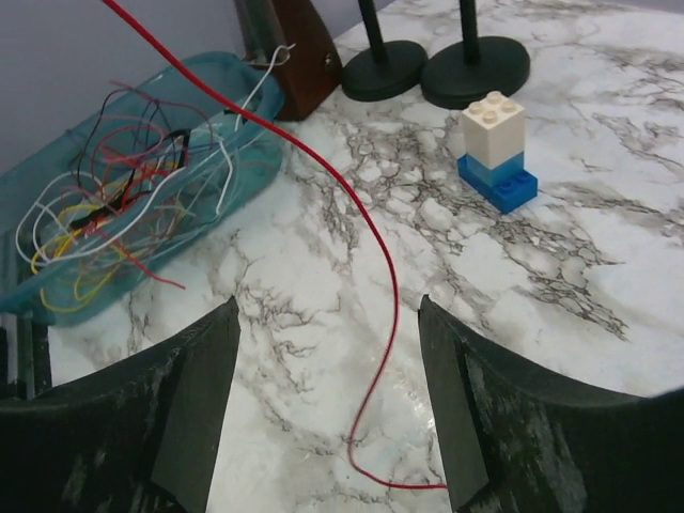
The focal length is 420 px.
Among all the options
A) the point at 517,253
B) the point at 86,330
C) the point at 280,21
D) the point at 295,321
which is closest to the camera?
the point at 517,253

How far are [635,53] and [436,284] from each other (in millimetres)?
318

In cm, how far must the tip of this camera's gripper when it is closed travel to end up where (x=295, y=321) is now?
19.6

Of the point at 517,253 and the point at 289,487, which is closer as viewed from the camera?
the point at 289,487

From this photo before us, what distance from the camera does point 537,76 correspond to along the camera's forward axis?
1.409ft

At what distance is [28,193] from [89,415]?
1.873 ft

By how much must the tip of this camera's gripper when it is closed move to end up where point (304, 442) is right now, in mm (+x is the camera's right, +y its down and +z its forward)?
(-21, 103, 129)

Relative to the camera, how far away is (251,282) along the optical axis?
14.94 inches

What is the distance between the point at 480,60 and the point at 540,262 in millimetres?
257

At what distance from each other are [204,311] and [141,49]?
37.4cm

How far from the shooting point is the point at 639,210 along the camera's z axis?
303 millimetres

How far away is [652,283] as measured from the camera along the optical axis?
26.9 centimetres

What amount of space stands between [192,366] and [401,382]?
20.2cm

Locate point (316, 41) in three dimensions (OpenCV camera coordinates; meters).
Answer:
(-0.033, -0.258, 0.495)

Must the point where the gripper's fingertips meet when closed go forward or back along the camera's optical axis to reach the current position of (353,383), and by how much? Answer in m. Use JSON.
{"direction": "forward", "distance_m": 0.144}

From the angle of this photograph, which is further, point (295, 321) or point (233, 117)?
point (233, 117)

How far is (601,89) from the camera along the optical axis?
1.279 feet

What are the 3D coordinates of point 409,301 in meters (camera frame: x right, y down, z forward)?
(0.049, 0.033, 0.317)

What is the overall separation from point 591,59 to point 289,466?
467mm

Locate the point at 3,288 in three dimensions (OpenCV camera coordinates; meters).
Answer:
(-0.354, 0.030, 0.430)

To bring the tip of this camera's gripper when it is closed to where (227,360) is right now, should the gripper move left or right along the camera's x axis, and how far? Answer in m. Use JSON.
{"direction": "left", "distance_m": 0.032}

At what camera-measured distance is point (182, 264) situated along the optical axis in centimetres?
42.5

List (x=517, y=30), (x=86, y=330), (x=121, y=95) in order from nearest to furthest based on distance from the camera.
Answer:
(x=86, y=330) → (x=517, y=30) → (x=121, y=95)

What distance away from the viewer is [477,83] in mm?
426

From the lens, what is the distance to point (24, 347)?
0.42 m

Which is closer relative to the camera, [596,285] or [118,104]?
[596,285]

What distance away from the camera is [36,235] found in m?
0.52
